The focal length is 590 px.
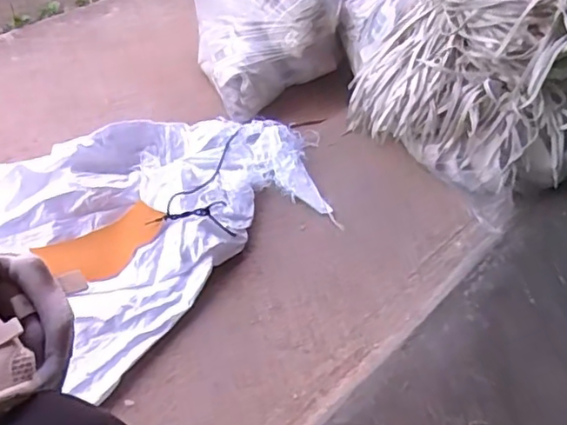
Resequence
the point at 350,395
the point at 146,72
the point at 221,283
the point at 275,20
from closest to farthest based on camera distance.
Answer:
the point at 350,395, the point at 221,283, the point at 275,20, the point at 146,72

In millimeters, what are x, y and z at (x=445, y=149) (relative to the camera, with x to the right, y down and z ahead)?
(297, -119, 1122)

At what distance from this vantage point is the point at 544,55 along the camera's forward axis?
3.462 ft

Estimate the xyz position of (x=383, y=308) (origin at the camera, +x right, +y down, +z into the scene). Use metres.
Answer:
(0.150, 0.143, 0.941)

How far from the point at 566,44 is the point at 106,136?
0.817 m

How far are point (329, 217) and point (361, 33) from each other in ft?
1.394

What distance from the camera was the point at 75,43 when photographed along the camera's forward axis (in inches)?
57.05

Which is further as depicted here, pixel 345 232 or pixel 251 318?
pixel 345 232

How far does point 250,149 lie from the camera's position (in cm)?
111.7

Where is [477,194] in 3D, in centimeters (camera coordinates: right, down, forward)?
(34.1, -3.6, 109.1)

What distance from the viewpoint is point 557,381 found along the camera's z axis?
896mm

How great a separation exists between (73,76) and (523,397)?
3.700 feet

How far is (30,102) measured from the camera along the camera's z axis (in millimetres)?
1255

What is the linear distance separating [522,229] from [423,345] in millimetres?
323

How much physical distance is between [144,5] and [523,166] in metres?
1.076

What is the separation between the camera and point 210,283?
0.917 m

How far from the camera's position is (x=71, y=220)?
0.978 metres

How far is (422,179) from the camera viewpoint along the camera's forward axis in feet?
3.804

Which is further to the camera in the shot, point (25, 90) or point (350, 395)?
point (25, 90)

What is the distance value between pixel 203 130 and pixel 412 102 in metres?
0.403

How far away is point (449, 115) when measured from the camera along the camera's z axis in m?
1.089

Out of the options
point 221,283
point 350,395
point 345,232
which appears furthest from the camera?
point 345,232
